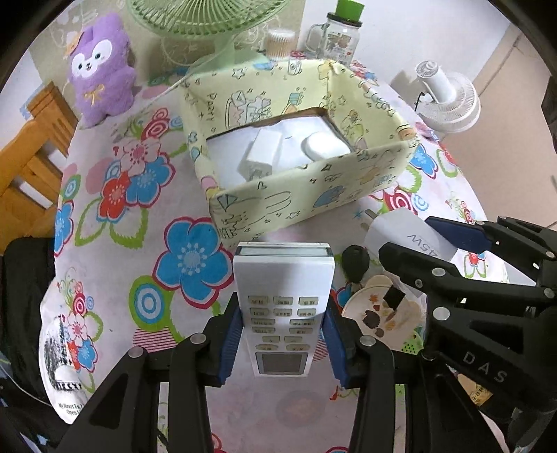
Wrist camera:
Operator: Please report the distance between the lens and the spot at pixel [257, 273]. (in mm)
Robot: 90 millimeters
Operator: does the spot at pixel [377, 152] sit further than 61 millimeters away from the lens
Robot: yes
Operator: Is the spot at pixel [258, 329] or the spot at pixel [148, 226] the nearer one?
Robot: the spot at pixel [258, 329]
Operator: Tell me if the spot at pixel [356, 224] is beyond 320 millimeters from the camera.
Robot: no
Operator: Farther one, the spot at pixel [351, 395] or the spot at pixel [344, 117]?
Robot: the spot at pixel [344, 117]
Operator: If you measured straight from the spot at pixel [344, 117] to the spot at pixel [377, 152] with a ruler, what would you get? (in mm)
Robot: 128 millimeters
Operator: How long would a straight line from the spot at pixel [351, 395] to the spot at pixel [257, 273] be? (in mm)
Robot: 185 millimeters
